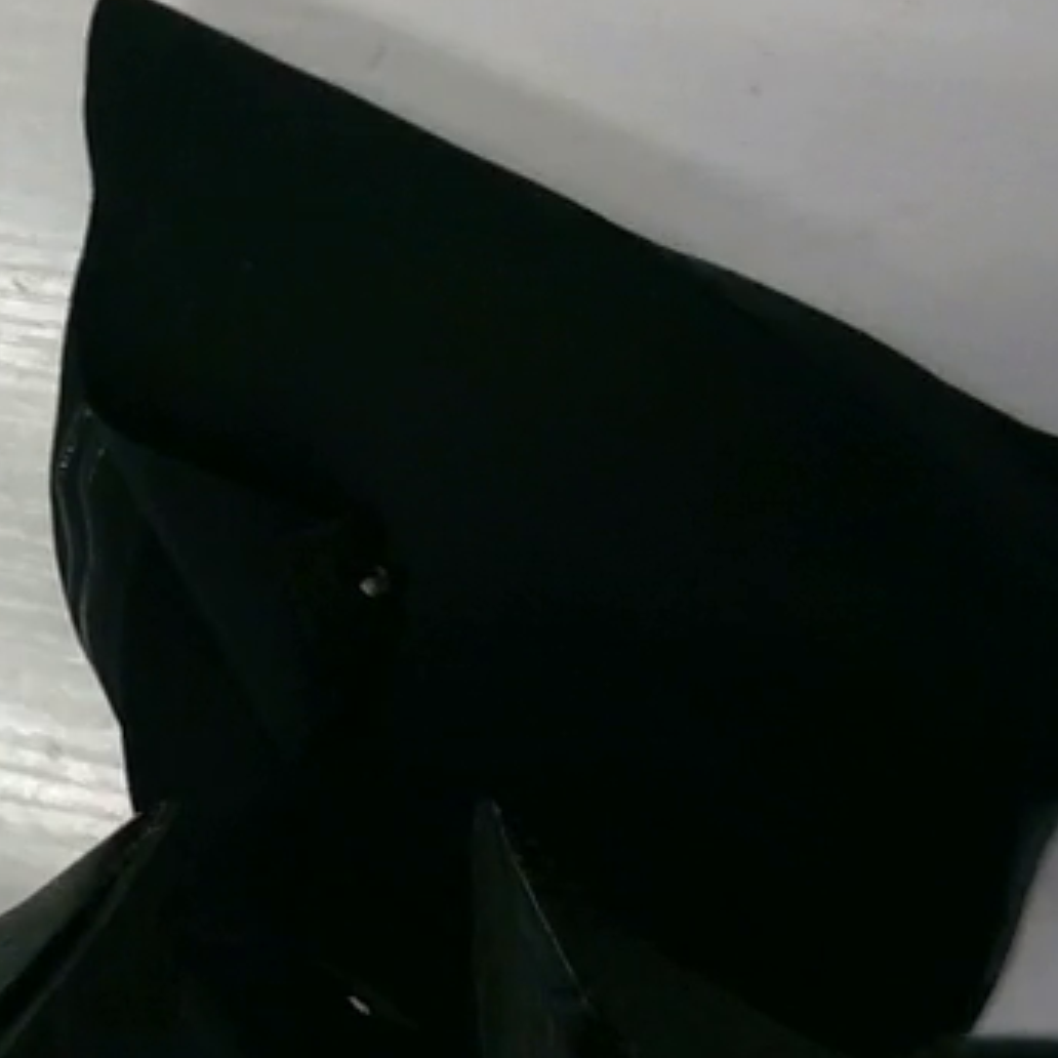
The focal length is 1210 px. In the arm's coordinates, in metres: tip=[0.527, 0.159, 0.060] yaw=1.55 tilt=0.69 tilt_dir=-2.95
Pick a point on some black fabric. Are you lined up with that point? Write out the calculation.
Black fabric: pixel (730, 598)
Spot straight below the gripper: (367, 769)
Offset right in the picture ≈ 0.049 m
Offset up in the picture ≈ 0.026 m
Picture right, in the arm's axes = (cos(yaw), sin(yaw)) = (cos(1.55), sin(1.55)) = (0.021, 1.000)
Picture up, in the arm's axes = (-sin(yaw), cos(yaw)) = (-1.000, 0.021)
Move = offset right * picture right + offset up * picture up = 0.049 * (0.021, 1.000) + 0.026 * (-1.000, 0.021) = (-0.025, 0.050) m
Target = tip + move = (0.527, 0.159) + (-0.025, 0.050) = (0.502, 0.209) m
Length of the move = sqrt((-0.025)^2 + 0.050^2) = 0.056 m
Lined up (within 0.02 m)? 0.056 >= 0.02, so no
